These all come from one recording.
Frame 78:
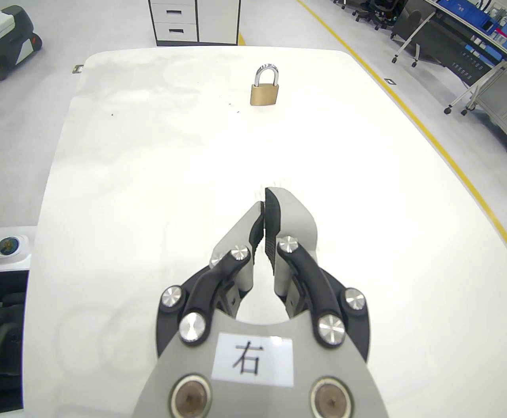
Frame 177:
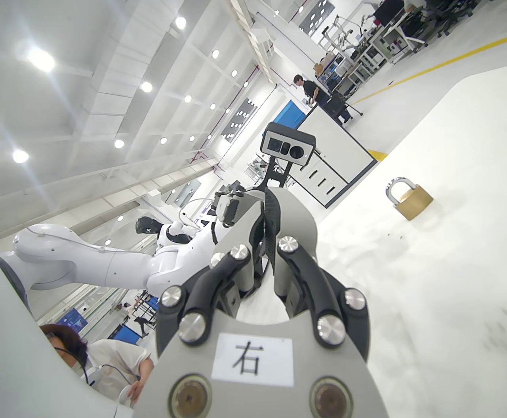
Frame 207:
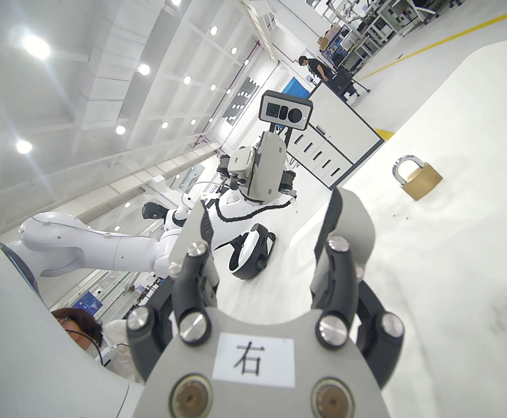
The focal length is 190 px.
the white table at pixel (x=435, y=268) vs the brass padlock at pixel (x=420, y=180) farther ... brass padlock
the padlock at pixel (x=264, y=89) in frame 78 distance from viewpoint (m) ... 0.30
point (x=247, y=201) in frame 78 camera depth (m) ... 0.23
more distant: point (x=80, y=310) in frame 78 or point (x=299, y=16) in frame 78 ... point (x=299, y=16) in frame 78
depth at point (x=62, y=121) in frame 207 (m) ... 2.71
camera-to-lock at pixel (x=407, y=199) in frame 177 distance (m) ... 0.26
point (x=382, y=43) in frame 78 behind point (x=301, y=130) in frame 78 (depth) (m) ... 2.39
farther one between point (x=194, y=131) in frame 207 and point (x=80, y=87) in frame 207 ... point (x=194, y=131) in frame 207
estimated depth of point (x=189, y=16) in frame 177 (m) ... 3.18
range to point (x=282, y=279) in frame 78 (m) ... 0.09
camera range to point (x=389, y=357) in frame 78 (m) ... 0.16
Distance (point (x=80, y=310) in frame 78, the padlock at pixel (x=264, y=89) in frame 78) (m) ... 0.36
